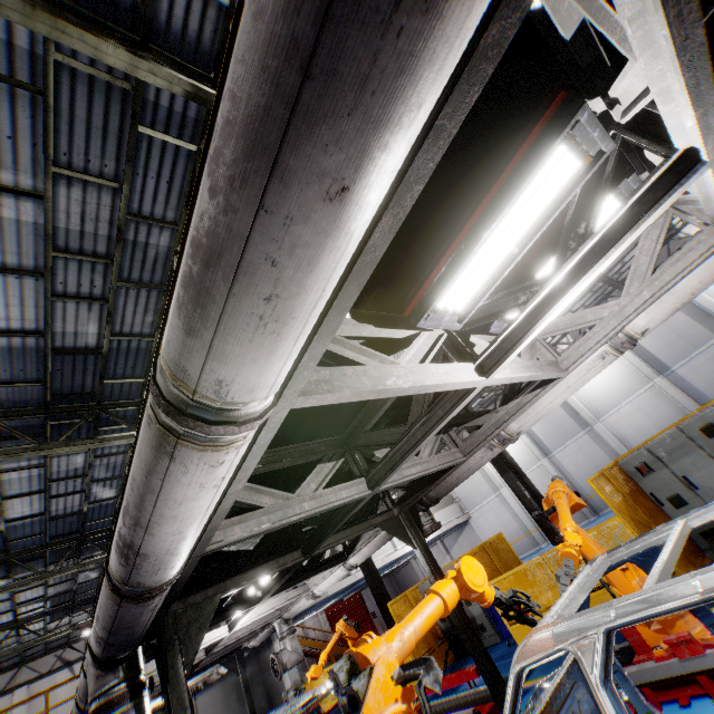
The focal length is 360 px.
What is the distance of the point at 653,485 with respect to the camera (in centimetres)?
758

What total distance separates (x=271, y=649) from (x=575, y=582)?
19890mm

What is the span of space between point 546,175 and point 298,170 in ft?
6.69

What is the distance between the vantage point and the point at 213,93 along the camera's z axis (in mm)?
4516

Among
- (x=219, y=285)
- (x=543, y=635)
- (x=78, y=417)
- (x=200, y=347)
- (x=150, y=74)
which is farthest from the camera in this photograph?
(x=78, y=417)

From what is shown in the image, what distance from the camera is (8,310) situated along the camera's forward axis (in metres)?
6.33

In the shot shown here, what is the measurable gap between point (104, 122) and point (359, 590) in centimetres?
3532

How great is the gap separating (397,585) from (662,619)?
3447 centimetres

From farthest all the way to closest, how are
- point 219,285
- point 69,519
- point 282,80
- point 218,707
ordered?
point 218,707, point 69,519, point 219,285, point 282,80

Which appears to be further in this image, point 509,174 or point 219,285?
point 509,174

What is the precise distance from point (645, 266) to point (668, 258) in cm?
28

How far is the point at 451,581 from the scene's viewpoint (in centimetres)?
254

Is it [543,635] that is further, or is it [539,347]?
[539,347]

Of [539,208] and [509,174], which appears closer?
[509,174]

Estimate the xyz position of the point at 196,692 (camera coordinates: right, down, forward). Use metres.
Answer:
(-7.44, 15.58, 16.59)

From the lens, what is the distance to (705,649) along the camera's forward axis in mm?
3947

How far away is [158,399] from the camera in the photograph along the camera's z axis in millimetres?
1375

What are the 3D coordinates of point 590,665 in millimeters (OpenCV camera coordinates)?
(1242, 1639, 1896)

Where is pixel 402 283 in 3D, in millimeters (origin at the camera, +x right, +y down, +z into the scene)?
(365, -591, 2887)

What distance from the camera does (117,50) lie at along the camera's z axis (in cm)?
385

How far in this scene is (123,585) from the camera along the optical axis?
2.43m

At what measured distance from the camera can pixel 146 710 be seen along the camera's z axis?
12.2ft

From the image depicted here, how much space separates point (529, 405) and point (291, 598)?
24.2ft
